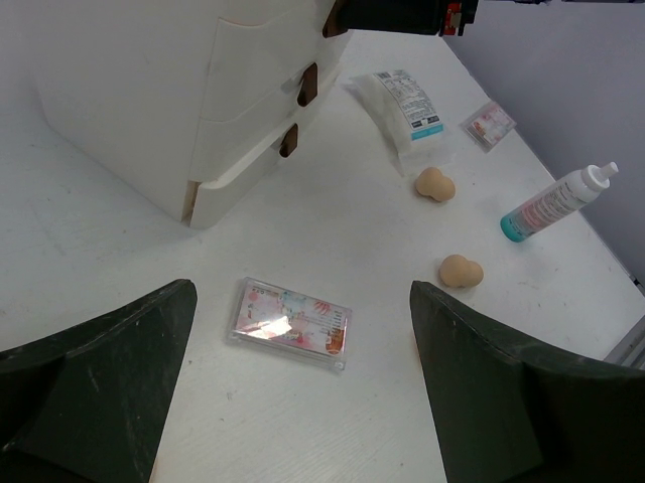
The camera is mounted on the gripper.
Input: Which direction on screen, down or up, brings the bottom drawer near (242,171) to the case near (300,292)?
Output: down
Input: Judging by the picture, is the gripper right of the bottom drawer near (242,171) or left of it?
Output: right
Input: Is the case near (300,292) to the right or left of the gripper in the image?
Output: left
